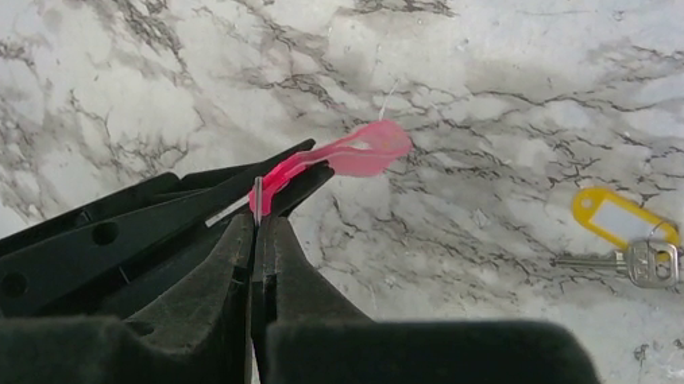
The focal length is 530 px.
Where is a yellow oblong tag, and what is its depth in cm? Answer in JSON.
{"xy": [622, 222], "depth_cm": 26.0}
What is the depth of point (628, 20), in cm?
25.6
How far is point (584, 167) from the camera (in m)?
0.270
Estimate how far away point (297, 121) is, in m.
0.357
